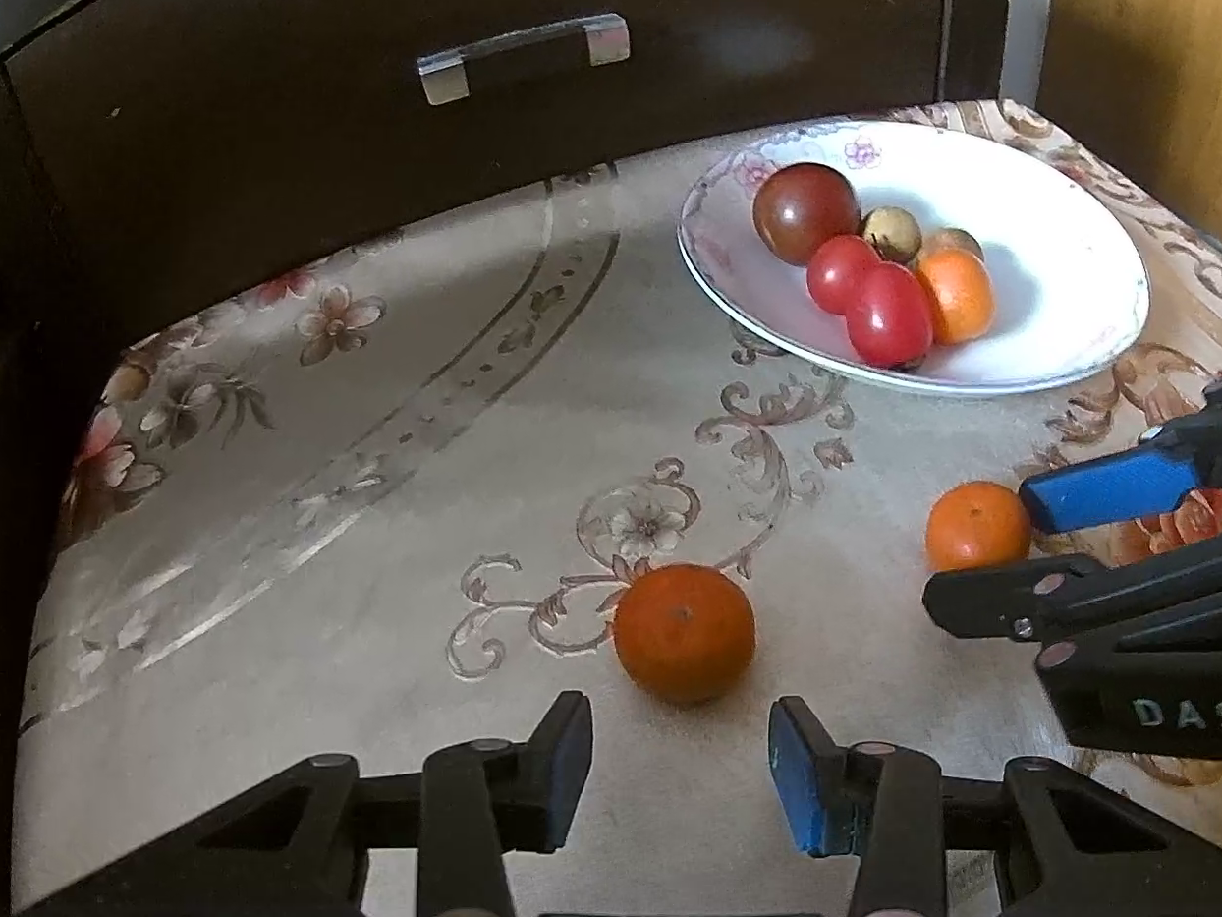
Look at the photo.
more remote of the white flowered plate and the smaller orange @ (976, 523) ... The white flowered plate
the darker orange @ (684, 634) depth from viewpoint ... 7 in
